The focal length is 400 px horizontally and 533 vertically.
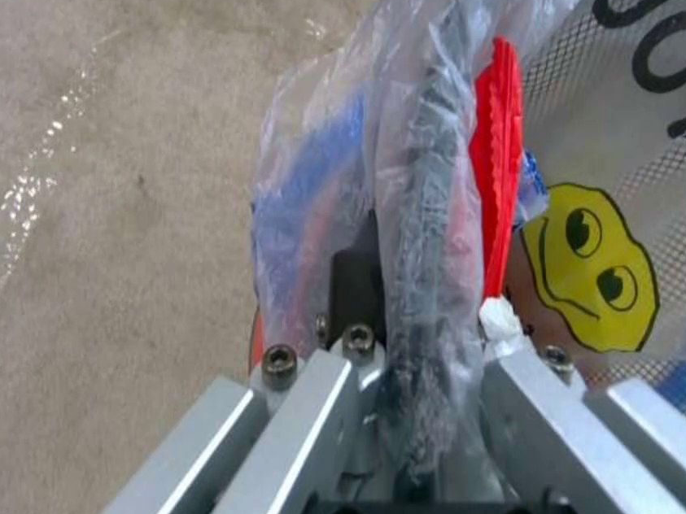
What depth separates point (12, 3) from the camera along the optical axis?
55.5 cm

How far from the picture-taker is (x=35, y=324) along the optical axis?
0.435 m

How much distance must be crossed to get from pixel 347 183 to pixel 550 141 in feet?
0.397

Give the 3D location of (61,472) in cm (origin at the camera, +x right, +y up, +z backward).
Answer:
(-27.5, -15.8, -39.8)

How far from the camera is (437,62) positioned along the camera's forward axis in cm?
8.9

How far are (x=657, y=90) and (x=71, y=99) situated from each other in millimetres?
632

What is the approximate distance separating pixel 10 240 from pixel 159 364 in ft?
0.649

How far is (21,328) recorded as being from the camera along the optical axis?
1.412 feet

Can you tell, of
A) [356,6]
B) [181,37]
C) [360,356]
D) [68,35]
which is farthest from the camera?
[356,6]

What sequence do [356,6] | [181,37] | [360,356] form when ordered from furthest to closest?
[356,6]
[181,37]
[360,356]

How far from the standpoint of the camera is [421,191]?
90mm

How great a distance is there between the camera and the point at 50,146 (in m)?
0.506

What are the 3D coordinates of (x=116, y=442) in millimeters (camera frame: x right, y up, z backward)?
(-235, -144, -421)

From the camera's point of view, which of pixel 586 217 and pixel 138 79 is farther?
pixel 138 79

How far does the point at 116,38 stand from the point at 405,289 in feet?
2.174

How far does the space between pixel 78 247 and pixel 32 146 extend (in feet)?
0.401

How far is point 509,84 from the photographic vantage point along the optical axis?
3.82 inches

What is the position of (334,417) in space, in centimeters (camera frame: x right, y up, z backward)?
(-0.2, -2.4, -8.0)

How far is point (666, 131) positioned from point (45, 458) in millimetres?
522

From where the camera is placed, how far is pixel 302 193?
0.131 meters

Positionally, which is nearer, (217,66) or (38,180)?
(38,180)

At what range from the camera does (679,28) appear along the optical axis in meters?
0.136

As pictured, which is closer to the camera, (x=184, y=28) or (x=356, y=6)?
(x=184, y=28)
